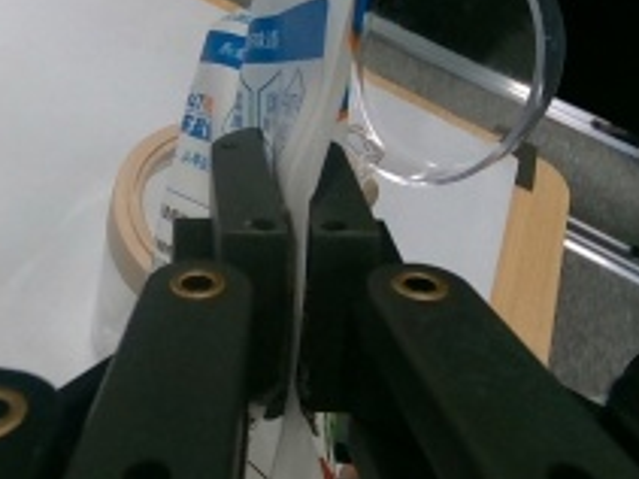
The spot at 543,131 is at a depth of 62 inches.
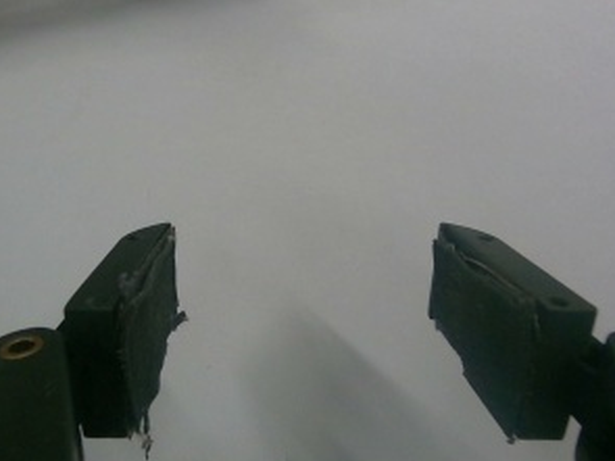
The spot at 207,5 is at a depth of 12 inches.
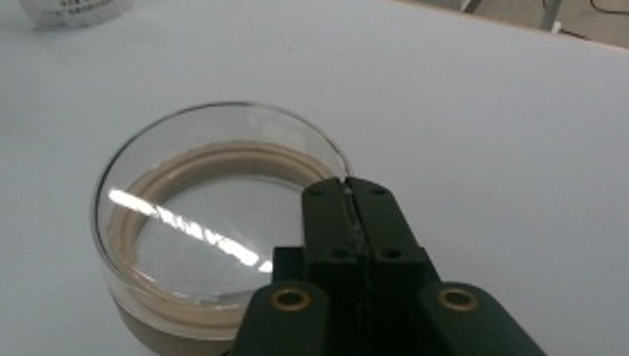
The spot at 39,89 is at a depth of 15 inches.
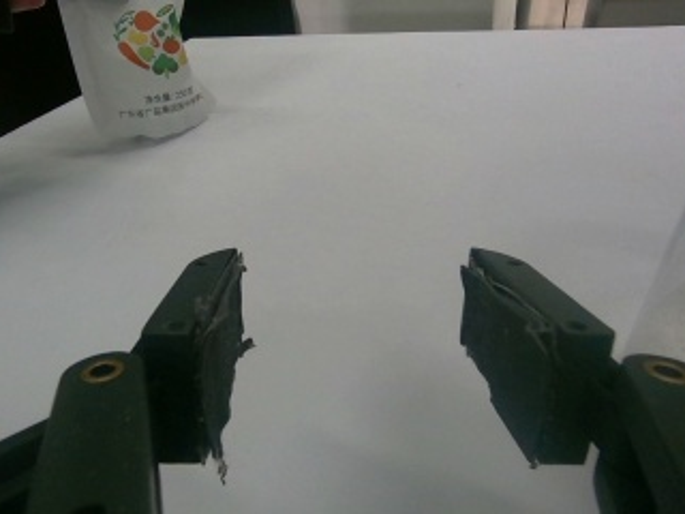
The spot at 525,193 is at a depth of 9 inches.
